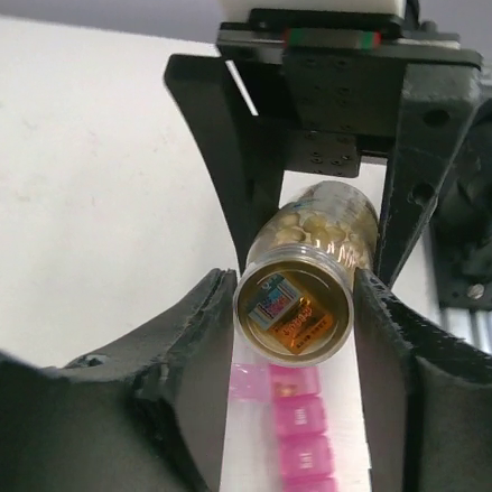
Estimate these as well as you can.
camera depth of the bottle	140 mm
